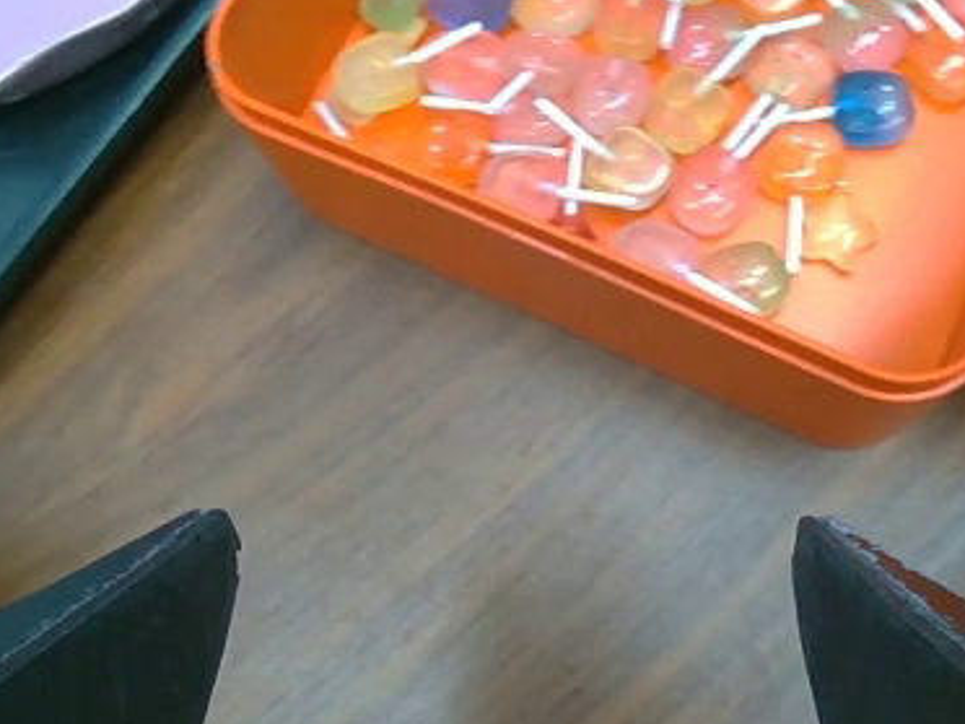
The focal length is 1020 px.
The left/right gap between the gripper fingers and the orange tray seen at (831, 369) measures 6.2 cm right.
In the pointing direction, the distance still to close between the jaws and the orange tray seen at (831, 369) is 5.6 cm.
